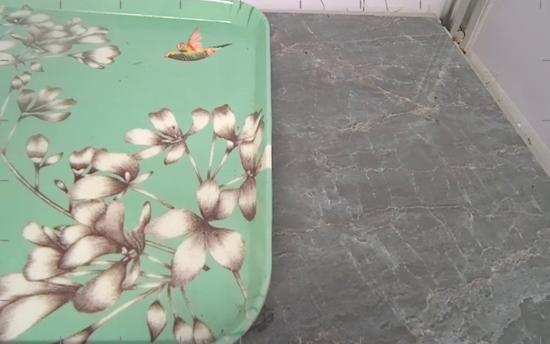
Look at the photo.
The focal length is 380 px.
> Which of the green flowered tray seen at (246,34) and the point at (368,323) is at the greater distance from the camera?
The green flowered tray seen at (246,34)
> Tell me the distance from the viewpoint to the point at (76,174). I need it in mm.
233 mm
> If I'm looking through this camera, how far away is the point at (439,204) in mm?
248 mm
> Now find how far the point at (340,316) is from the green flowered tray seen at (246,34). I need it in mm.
251 mm
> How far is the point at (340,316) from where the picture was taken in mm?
195 mm
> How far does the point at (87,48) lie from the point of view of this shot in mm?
318 mm
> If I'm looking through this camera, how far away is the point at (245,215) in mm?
224 mm
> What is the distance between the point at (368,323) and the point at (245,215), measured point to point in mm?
87 mm
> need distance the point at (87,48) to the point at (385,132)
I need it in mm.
246 mm
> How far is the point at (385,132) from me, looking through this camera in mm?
290 mm
